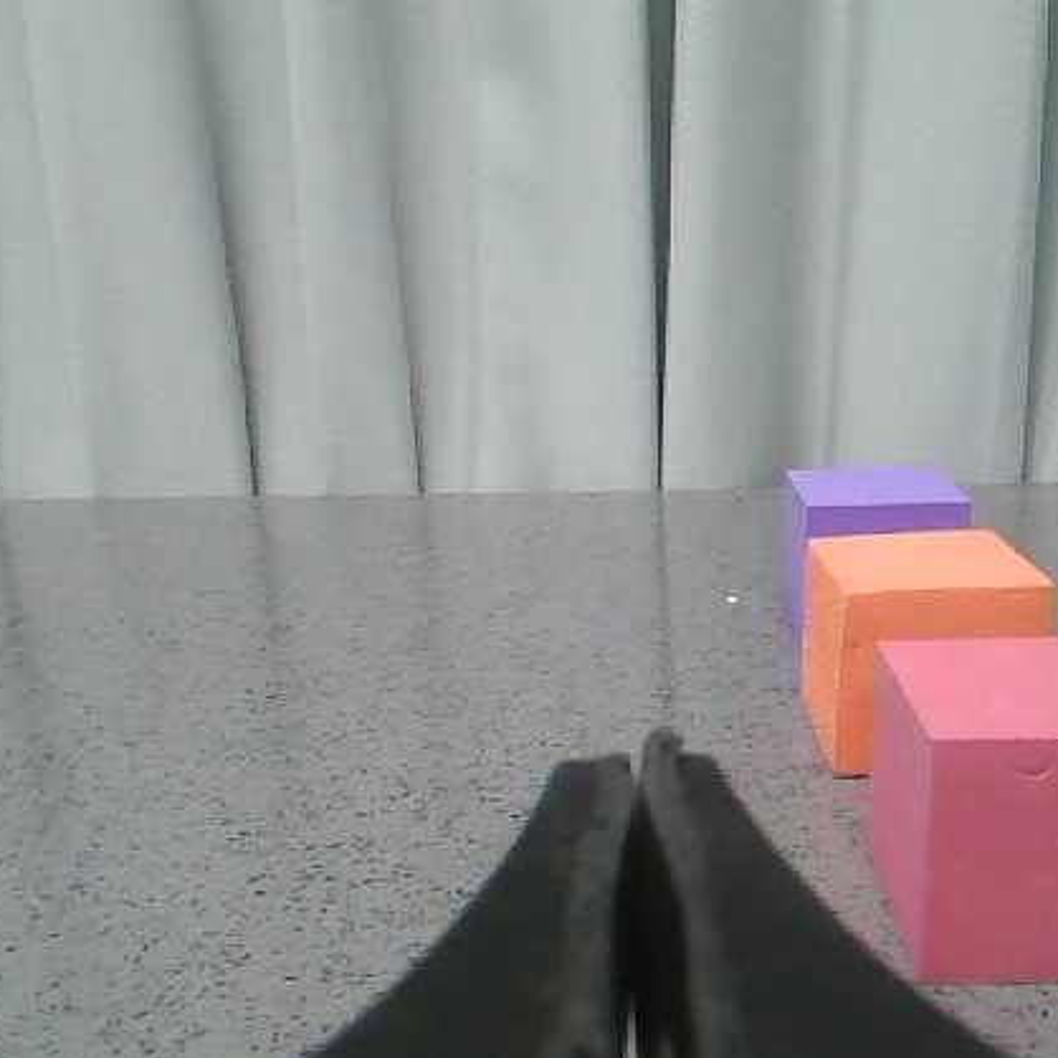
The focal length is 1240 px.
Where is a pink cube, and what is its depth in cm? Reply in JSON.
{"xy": [1039, 765], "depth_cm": 26.5}
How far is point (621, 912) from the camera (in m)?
0.098
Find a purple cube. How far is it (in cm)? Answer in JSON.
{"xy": [828, 499], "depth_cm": 46.4}
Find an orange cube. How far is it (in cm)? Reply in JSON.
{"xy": [909, 583], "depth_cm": 36.5}
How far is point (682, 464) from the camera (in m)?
0.726
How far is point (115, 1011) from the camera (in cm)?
27.8
